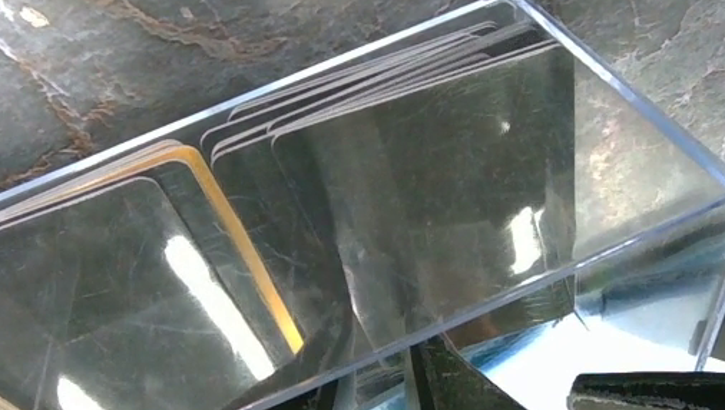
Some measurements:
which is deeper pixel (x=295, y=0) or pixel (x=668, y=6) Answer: Pixel (x=668, y=6).
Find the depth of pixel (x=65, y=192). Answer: 12 cm.
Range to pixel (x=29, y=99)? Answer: 11 cm.
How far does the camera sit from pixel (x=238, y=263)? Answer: 13 cm.
